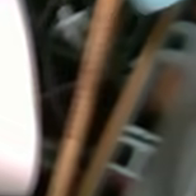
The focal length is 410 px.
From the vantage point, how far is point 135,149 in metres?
0.223

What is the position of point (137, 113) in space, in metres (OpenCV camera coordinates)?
(0.020, 0.008, 0.230)

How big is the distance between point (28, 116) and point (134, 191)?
4.6 cm

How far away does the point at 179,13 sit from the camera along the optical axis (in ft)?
0.753

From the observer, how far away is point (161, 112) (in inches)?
9.11

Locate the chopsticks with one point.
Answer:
[83, 120]

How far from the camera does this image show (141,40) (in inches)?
9.19

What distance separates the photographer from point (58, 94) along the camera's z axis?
238mm

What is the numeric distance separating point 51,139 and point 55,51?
52 mm

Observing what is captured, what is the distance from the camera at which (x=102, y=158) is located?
22.2cm

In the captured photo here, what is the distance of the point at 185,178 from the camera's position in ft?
0.558

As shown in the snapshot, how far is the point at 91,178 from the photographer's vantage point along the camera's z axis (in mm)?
221

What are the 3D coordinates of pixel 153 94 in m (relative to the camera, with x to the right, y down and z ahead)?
(0.029, -0.002, 0.234)
